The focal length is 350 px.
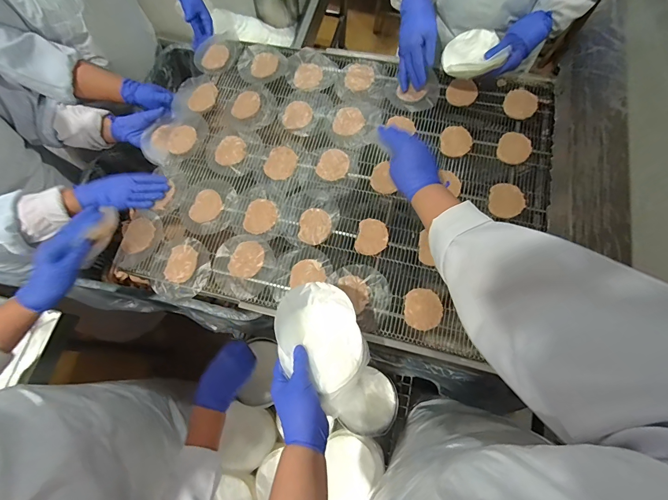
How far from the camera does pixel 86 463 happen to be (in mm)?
456

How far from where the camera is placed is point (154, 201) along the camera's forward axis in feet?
2.330

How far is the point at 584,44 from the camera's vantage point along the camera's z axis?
2.024ft

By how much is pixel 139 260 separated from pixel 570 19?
3.153 ft

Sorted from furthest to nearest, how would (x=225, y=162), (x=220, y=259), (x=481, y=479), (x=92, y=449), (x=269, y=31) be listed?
(x=269, y=31) > (x=225, y=162) > (x=220, y=259) > (x=92, y=449) > (x=481, y=479)

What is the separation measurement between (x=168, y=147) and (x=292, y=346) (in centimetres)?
54.5

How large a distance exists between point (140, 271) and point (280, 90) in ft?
1.599

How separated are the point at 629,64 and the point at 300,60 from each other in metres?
0.612

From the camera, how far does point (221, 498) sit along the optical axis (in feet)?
2.341

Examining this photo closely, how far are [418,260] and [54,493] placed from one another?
59.1 cm

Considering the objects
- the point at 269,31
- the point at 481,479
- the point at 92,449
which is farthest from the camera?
the point at 269,31

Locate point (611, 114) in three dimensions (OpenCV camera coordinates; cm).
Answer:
(39.6, -19.4, 49.4)

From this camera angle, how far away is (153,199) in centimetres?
70.8

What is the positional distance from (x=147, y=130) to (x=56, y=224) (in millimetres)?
271

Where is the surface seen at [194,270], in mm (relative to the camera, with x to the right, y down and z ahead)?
(-265, 40, 659)

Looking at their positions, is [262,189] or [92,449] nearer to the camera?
[92,449]

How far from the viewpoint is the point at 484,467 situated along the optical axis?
0.245 m

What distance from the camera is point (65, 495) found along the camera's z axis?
404 mm

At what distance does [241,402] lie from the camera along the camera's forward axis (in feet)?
2.400

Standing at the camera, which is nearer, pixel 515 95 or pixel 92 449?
pixel 92 449

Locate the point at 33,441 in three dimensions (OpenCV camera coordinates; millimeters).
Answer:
(-380, 242, 437)

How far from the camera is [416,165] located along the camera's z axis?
0.550 metres

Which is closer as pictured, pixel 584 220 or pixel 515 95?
pixel 584 220
